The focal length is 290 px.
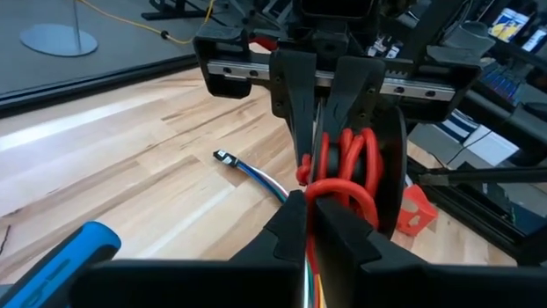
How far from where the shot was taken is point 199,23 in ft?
9.616

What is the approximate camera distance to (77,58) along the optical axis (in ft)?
6.107

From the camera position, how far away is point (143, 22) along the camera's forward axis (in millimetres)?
2540

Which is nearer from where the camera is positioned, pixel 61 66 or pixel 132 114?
pixel 132 114

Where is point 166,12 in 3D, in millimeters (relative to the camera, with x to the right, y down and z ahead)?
(-1048, -1385, 2793)

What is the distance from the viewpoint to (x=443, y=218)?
53.1 centimetres

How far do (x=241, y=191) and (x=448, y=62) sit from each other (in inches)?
12.15

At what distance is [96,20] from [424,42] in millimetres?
2626

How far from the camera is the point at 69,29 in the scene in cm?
204.1

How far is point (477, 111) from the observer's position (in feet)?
2.581

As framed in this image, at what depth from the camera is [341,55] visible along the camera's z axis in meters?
0.187

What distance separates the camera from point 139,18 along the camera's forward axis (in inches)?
100.83

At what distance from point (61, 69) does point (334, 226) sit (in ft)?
7.121

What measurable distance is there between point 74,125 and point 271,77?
1.140ft

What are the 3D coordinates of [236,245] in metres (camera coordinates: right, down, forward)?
(-0.046, 0.112, 0.350)

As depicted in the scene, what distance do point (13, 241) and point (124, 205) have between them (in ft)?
0.330

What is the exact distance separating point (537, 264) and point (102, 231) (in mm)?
676

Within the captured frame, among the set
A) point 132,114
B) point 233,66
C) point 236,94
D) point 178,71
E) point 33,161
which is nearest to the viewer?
point 233,66

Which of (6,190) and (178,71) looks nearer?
(6,190)

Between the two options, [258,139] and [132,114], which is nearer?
[132,114]

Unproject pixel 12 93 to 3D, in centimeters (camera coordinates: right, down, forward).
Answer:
(-34.5, -8.0, 37.6)

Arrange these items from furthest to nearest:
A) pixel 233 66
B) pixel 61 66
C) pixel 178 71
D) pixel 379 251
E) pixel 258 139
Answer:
pixel 61 66 > pixel 178 71 > pixel 258 139 > pixel 233 66 > pixel 379 251

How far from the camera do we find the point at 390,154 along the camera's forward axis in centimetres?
12.4
